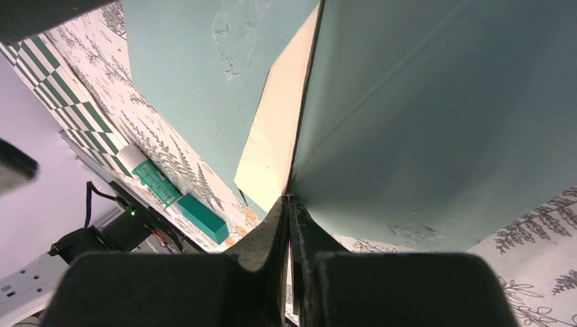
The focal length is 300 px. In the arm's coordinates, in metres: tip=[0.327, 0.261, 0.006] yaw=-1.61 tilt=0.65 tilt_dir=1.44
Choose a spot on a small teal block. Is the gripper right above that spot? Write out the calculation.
Small teal block: at (197, 212)
Going straight down, the gripper lands at: (293, 198)
Gap right in the picture ~ -0.101 m
Gap up in the picture ~ -0.095 m
Picture right, in the arm's axes = (cos(yaw), sin(yaw)) = (cos(-1.61), sin(-1.61)) = (-0.039, -0.999)
Picture up, in the arm's axes = (-sin(yaw), cos(yaw)) = (0.999, -0.039)
Move = gap right * picture right + gap up * picture up = -0.101 * (-0.039, -0.999) + (-0.095) * (0.999, -0.039) = (-0.091, 0.105) m
Goal = tip + move = (0.327, 0.261) + (-0.091, 0.105) = (0.236, 0.366) m
Distance to move = sqrt((-0.091)**2 + 0.105**2) = 0.139 m
Lined up (within 0.02 m)? 0.139 >= 0.02, so no
